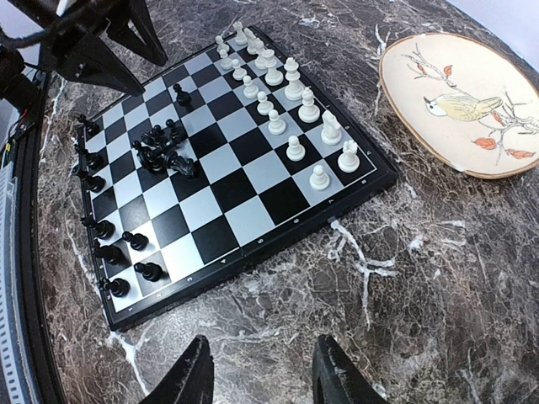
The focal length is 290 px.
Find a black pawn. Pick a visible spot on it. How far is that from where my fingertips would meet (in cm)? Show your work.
Where the fingertips would meet: pixel (262, 349), depth ≈ 9.4 cm
Black pawn: pixel (137, 240), depth ≈ 23.7 cm
Forward = object depth - fingertip depth = 23.7 - 9.4 = 14.3 cm
Right of the fingertips ≈ -10.9 cm
Down from the fingertips ≈ -1.9 cm
Total distance = √(forward² + right² + down²) = √(14.3² + (-10.9)² + (-1.9)²) = 18.1 cm
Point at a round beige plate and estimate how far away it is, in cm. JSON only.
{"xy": [461, 97], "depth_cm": 24.1}
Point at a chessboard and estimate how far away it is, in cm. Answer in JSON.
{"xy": [210, 225], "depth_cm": 23.6}
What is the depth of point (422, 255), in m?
0.20
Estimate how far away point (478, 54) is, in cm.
24.6
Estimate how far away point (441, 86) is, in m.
0.25
